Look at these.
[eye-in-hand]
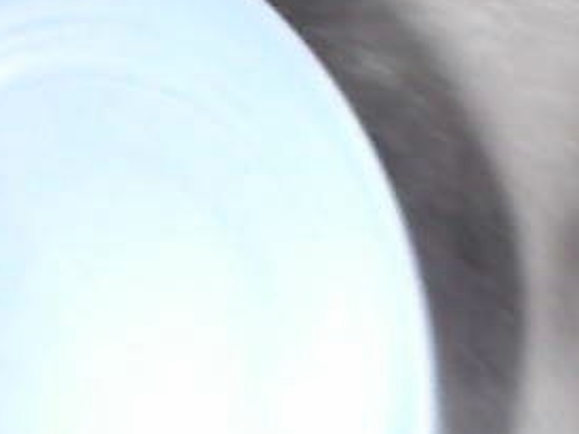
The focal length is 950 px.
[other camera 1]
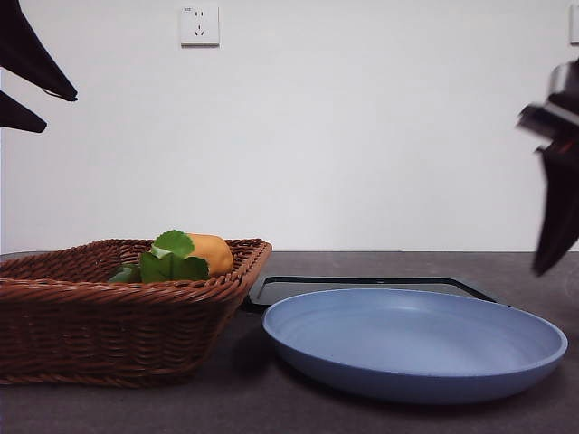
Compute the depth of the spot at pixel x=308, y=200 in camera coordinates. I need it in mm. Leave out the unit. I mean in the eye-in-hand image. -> 198
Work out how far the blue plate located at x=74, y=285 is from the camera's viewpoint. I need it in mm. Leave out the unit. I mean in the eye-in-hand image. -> 229
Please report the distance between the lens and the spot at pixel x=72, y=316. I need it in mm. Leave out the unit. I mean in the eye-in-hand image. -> 228
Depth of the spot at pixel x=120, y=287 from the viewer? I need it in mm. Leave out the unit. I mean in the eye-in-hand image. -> 222
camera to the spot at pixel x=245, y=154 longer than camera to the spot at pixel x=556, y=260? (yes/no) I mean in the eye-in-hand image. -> Yes.
